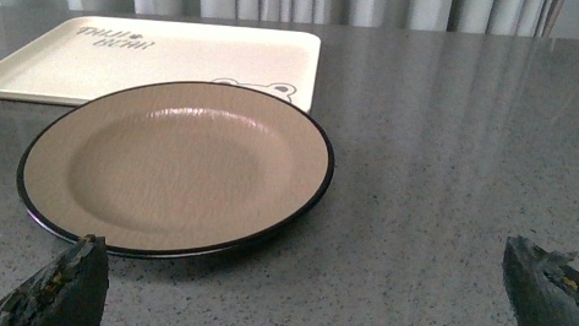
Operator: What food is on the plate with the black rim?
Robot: There is no food on the black-rimmed plate; it is empty.
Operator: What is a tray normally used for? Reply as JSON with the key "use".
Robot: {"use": "carrying or serving items"}
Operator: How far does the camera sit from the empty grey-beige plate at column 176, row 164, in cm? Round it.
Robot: It's roughly 39 cm from the lens.
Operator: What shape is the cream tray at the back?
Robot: The cream tray is rectangular with rounded corners.
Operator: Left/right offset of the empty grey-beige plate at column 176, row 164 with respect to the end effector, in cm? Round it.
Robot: 7 cm left, roughly.
